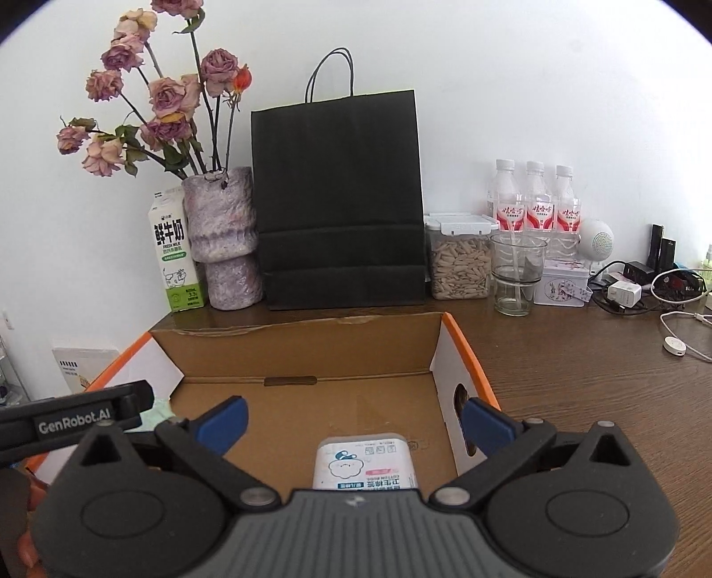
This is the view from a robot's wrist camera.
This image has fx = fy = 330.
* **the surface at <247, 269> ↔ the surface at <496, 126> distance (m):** 0.510
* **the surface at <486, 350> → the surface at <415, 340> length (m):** 0.109
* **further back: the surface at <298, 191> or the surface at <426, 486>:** surface at <298, 191>
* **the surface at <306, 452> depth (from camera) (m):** 0.258
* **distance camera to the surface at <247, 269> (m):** 0.546
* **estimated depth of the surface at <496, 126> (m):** 0.473
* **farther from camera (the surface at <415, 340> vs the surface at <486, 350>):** surface at <486, 350>
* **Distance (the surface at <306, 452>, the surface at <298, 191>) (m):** 0.368
